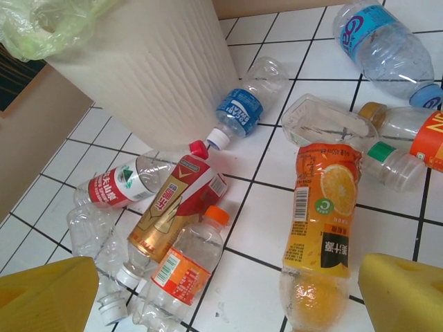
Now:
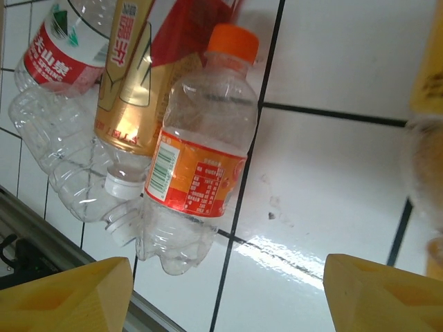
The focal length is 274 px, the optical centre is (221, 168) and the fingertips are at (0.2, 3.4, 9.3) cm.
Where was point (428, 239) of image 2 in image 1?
out of view
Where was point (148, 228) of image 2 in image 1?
[148, 302]
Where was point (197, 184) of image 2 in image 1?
[184, 281]
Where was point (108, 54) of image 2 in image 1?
[153, 202]
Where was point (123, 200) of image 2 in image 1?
[120, 289]
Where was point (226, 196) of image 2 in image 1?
[196, 293]
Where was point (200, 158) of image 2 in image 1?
[189, 267]
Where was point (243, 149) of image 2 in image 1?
[211, 269]
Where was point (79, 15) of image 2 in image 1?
[138, 174]
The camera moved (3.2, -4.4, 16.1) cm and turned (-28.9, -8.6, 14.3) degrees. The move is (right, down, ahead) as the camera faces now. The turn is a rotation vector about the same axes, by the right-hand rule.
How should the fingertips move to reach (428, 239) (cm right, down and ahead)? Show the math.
Match in image 1: out of view, so can't triangulate
Depth by eye ~ 13.9 cm
Right of the camera ~ 10.7 cm
Down from the camera ~ 3.6 cm
From the fingertips = (right, down, depth) - fingertips = (10.7, 3.6, 13.9) - (0.2, 3.4, 9.3) = (10.5, 0.2, 4.6) cm
Between the fingers? no
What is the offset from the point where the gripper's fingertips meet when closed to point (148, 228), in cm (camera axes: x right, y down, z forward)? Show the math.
Match in image 1: (148, 302)
Lens distortion: small
With the camera's turn undone = (148, 302) rotated by (28.9, 8.6, -14.3) degrees = (211, 161)
Shift in y = 161 - 228 = -67 px
Pixels from centre = 161 - 168 = -7 px
Depth = (focal length * move down - pixels from centre * move ahead) / shift = (274 * (-4.4) - (-7) * 16.1) / (-67) = (-1205.6 - (-112.7)) / (-67) = -1092.9 / (-67) = 16.3 cm
Right of the camera = (x - centre x) * depth / focal length = (148 - 221) * 16.3 / 274 = -4.3 cm
Down from the camera = (y - centre y) * depth / focal length = (228 - 168) * 16.3 / 274 = 3.6 cm
From the fingertips = (right, down, depth) - fingertips = (-4.3, 3.6, 16.3) - (0.2, 3.4, 9.3) = (-4.5, 0.2, 7.0) cm
Between the fingers? no
